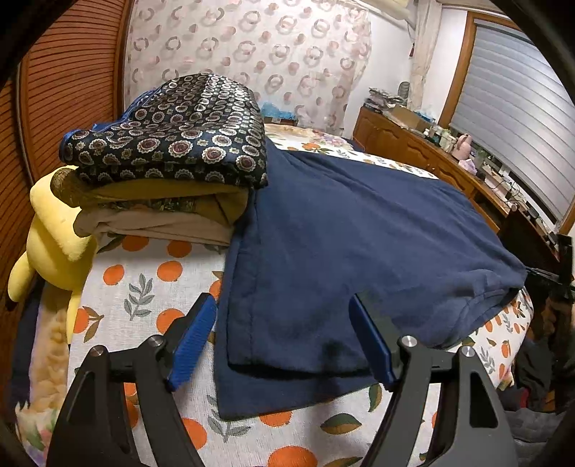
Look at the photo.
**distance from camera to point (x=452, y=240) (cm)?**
About 24.4 cm.

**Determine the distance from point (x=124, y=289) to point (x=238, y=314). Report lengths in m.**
I get 0.082 m.

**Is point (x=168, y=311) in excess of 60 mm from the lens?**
Yes

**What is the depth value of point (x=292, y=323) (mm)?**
Point (x=292, y=323) sits about 129 mm away.

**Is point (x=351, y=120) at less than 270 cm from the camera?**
Yes

